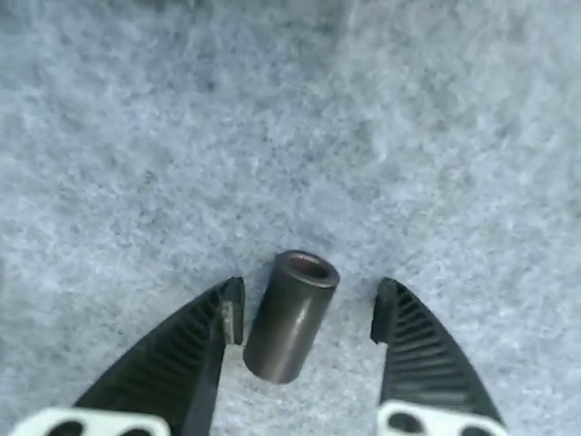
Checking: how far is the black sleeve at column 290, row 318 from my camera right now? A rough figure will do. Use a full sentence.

The black sleeve at column 290, row 318 is at a depth of 4 inches.

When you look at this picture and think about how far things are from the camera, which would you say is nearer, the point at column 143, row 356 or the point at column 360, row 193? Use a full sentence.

Between the point at column 143, row 356 and the point at column 360, row 193, the lens is nearest to the point at column 143, row 356.

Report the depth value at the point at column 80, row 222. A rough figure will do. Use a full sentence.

The range from the camera to the point at column 80, row 222 is 4 inches.

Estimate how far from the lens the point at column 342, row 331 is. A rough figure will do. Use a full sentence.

The estimated depth of the point at column 342, row 331 from the camera is 5 inches.

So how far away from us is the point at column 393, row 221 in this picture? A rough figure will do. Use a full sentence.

The point at column 393, row 221 sits 5 inches from the camera.

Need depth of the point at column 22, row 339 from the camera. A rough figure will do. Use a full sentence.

The point at column 22, row 339 lies at roughly 5 inches from the camera.

